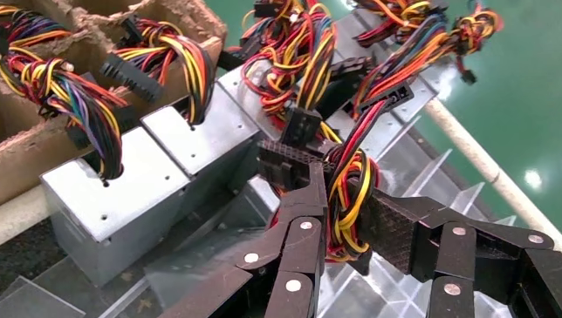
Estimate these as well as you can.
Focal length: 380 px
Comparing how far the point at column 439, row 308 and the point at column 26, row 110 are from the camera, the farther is the point at column 26, row 110.
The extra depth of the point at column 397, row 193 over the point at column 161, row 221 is 21.5 cm.
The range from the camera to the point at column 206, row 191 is 39.7 cm.
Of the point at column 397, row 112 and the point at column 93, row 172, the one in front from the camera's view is the point at column 93, row 172.
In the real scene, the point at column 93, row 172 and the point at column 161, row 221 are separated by 8.6 cm, point to point.
